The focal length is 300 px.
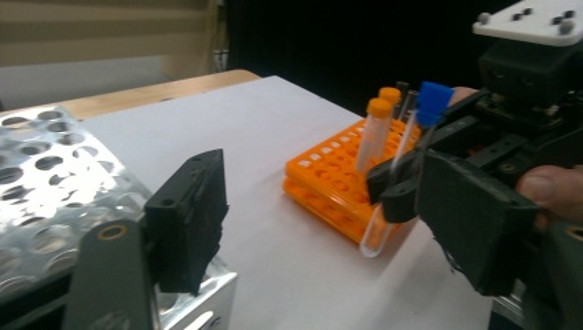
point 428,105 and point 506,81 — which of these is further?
point 506,81

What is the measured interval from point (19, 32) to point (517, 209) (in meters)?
1.68

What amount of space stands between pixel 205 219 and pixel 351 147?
0.30 metres

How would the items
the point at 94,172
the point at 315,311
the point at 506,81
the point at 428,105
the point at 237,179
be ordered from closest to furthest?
the point at 428,105 < the point at 506,81 < the point at 94,172 < the point at 315,311 < the point at 237,179

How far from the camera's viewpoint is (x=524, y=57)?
16.4 cm

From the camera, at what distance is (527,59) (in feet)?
0.53

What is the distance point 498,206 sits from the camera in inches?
2.63

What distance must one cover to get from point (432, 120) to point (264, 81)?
1.667 feet

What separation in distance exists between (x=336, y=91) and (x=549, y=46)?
46.42 inches

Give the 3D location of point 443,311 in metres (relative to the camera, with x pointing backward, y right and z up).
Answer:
(-0.263, 0.136, -0.130)

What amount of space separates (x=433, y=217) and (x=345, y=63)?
1240mm

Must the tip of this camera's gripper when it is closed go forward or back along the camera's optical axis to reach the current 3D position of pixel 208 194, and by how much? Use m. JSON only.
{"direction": "back", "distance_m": 0.025}

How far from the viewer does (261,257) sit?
273 mm

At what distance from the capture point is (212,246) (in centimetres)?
9.2

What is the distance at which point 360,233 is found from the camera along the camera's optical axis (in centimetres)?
28.8

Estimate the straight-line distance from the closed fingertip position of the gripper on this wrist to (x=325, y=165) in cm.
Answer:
21.9

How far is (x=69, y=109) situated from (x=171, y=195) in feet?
1.58

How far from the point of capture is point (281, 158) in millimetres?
408

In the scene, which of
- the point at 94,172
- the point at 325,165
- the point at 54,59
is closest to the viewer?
the point at 94,172

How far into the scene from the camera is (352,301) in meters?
0.26

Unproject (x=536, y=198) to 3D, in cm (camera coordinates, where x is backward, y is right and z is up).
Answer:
(-14.6, 12.1, -1.7)

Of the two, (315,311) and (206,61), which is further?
(206,61)

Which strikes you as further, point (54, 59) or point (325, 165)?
point (54, 59)

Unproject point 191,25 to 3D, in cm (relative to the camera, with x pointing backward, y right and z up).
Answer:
(-169.6, -56.6, 79.8)

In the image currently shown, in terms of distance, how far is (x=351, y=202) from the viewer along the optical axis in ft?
0.93

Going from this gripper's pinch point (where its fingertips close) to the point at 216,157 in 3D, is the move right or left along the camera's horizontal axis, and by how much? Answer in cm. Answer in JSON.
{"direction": "left", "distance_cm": 3.4}

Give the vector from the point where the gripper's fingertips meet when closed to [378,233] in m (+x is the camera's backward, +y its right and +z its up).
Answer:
(-0.070, 0.044, -0.040)
